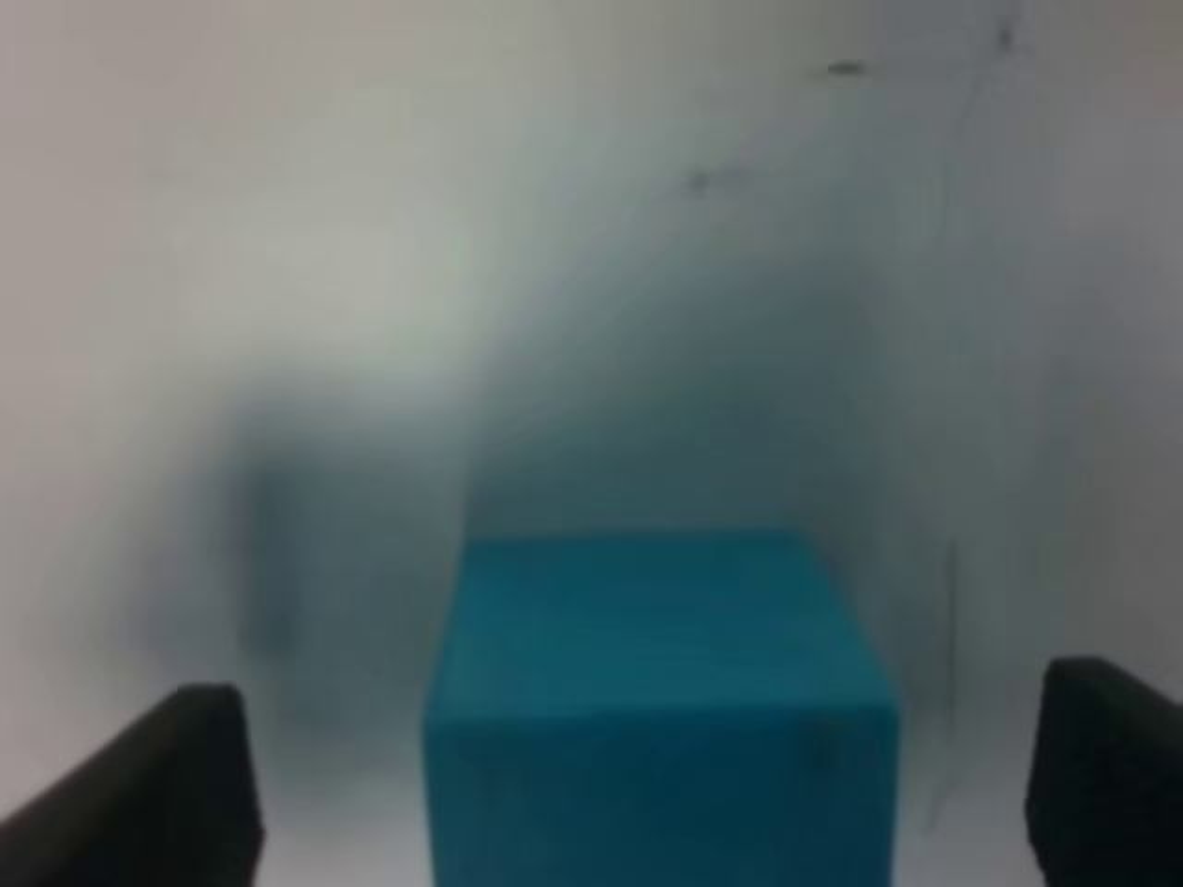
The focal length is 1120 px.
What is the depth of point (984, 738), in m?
0.14
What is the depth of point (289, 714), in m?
0.13
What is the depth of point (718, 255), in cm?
12.2
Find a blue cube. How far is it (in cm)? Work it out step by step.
Position in the image: (662, 710)
Edge pixels: (427, 709), (895, 709)
Apparent size = 895 - 427 = 468 px
Actual size ~ 3.9 cm
Depth = focal length * actual size / apparent size = 1120 * 3.9 / 468 = 9.3 cm
